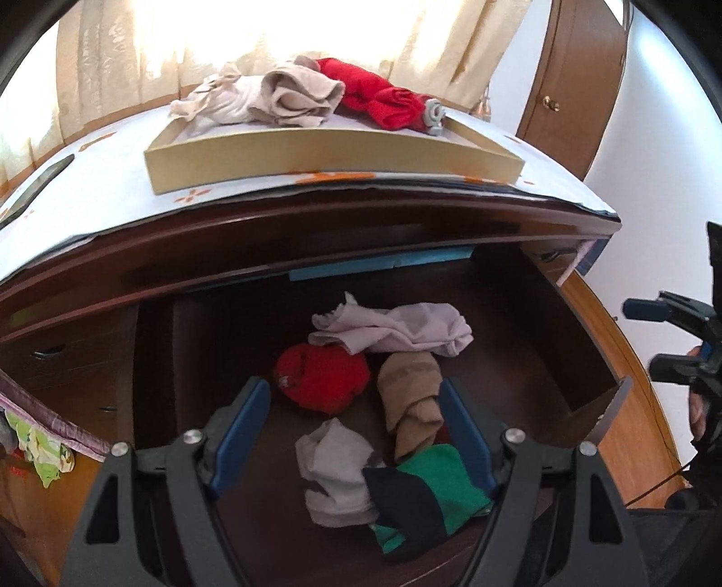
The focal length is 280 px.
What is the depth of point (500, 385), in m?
0.253
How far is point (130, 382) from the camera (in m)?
0.123
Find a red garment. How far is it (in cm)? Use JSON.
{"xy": [321, 378], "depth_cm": 20.1}
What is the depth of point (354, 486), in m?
0.144
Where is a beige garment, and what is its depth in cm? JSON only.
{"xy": [409, 378], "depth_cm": 20.4}
